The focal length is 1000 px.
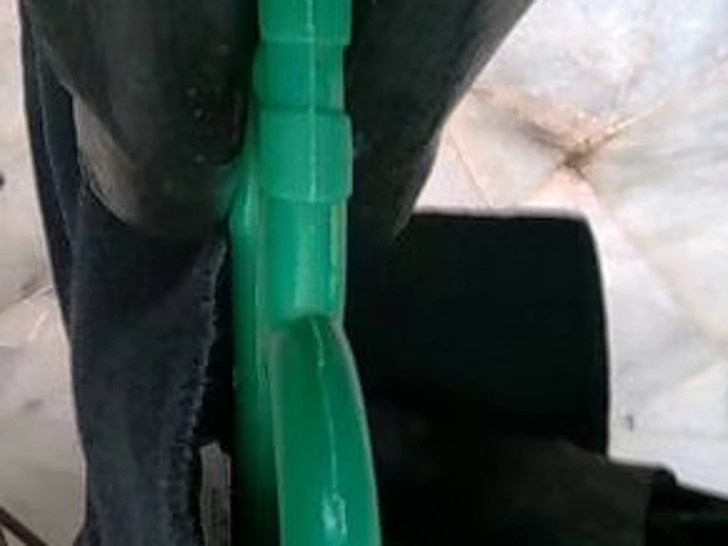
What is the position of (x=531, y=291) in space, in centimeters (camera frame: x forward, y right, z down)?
(16.4, 2.6, 0.3)

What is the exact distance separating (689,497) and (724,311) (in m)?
1.131

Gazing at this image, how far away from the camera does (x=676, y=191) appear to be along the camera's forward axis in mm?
1086

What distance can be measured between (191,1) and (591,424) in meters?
0.115

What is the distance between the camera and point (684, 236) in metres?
1.130

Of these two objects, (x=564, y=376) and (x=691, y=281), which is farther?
(x=691, y=281)

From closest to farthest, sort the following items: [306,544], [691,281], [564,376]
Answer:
1. [306,544]
2. [564,376]
3. [691,281]

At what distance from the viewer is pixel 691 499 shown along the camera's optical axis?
14.8cm

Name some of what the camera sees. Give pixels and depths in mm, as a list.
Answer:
- green bar (306, 61): 61 mm

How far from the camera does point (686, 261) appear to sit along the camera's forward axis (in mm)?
1158

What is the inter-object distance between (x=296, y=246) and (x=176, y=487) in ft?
0.079

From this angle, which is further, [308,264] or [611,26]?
[611,26]

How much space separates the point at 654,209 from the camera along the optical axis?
3.606 ft

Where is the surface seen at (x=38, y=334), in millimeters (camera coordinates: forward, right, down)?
(1134, -386, 72)

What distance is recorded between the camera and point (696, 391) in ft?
4.328

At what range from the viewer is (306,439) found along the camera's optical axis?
6.1cm

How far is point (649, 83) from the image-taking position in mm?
989

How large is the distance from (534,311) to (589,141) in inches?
35.18
